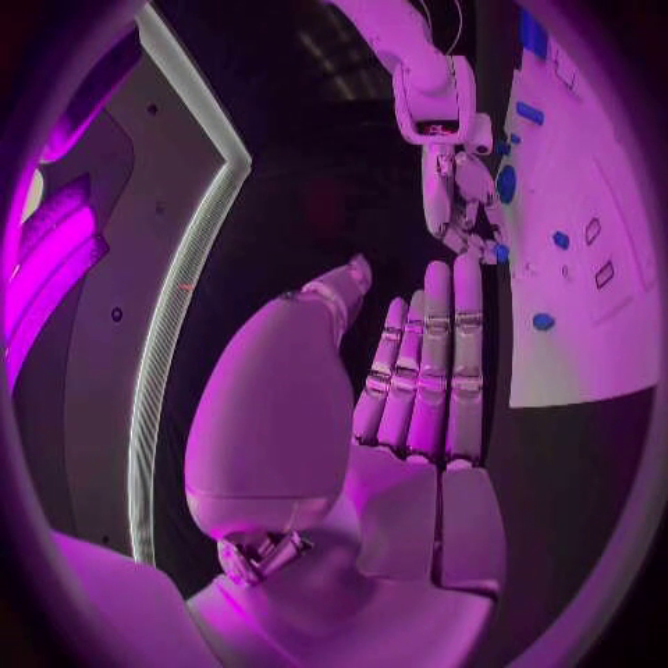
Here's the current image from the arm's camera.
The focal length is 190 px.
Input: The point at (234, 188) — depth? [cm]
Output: 136.6 centimetres.
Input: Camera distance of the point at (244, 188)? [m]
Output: 1.363 metres.
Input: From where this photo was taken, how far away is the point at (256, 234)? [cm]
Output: 106.4 centimetres.
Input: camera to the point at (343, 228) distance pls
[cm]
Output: 86.2 centimetres.
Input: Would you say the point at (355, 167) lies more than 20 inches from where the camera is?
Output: Yep.
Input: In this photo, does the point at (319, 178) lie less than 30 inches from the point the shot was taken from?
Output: Nope.
